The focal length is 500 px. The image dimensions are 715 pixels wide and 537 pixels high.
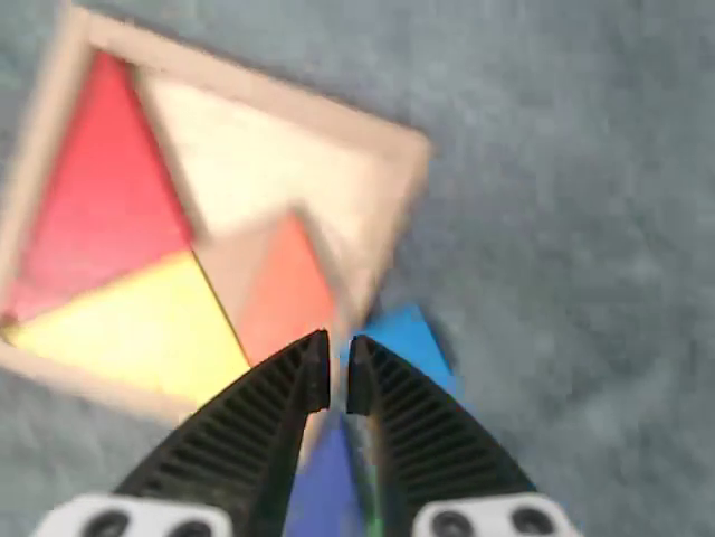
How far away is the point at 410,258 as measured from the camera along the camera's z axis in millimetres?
179

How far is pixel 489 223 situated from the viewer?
17.9 centimetres

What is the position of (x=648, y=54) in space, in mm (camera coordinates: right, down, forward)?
(96, -74, 174)

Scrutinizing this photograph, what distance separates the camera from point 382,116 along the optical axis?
6.80 inches

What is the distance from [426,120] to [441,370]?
0.087 meters

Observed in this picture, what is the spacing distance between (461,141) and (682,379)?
0.392 feet

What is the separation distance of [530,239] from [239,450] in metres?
0.129

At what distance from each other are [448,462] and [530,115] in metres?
0.129

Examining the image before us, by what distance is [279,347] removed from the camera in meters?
0.171

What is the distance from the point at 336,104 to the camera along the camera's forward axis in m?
0.164

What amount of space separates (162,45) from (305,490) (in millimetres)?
156

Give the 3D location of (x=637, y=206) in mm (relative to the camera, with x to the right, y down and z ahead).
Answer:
(95, -22, 179)

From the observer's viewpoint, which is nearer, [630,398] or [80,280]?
[80,280]

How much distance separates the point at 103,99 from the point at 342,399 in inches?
5.01

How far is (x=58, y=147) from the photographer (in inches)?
6.35

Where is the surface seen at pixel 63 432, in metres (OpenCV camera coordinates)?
(-0.110, 0.059, 0.182)

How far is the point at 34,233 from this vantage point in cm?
16.4

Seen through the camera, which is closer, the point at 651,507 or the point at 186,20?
the point at 186,20

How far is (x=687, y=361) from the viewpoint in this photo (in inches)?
7.30

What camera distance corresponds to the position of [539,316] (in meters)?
0.183
